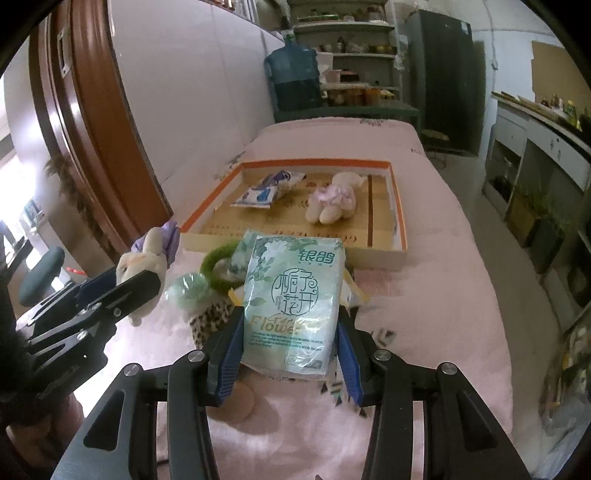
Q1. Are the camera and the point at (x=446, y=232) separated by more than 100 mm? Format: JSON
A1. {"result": true}

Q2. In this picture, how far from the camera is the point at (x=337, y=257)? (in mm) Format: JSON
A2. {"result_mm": 119}

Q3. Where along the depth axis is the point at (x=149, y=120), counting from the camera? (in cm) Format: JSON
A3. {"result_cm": 31.0}

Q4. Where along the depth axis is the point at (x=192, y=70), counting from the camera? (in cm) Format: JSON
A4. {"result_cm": 39.1}

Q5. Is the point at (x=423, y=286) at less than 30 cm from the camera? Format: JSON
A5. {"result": true}

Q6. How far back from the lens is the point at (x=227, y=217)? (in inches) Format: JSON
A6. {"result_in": 13.9}

